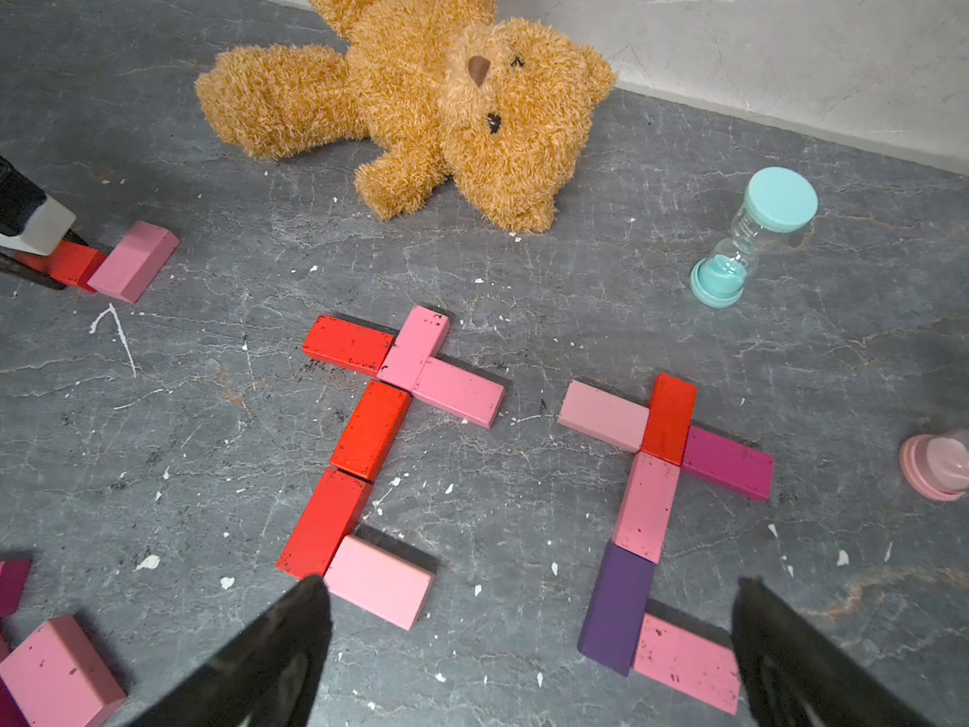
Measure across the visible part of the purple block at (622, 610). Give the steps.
Actual span ≈ 3.2 cm
Endpoints: (590, 601), (643, 616)
Span in pixels = √((643 − 590)² + (616 − 601)²) = 55 px
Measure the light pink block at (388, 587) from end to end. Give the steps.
Actual span ≈ 6.0 cm
Endpoints: (332, 560), (422, 603)
Span in pixels = √((422 − 332)² + (603 − 560)²) = 100 px
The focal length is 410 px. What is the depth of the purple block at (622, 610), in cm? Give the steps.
Distance from the camera = focal length × actual span / span in pixels = 410 × 3.2 / 55 = 23.9 cm
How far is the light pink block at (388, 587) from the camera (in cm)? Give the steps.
Distance from the camera = focal length × actual span / span in pixels = 410 × 6.0 / 100 = 24.6 cm
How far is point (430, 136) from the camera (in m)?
0.334
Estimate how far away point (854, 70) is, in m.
0.396
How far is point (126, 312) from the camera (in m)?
0.317
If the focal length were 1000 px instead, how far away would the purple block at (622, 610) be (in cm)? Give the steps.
Distance from the camera = focal length × actual span / span in pixels = 1000 × 3.2 / 55 = 58.2 cm
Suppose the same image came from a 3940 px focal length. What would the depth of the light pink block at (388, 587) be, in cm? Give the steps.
Distance from the camera = focal length × actual span / span in pixels = 3940 × 6.0 / 100 = 236.4 cm
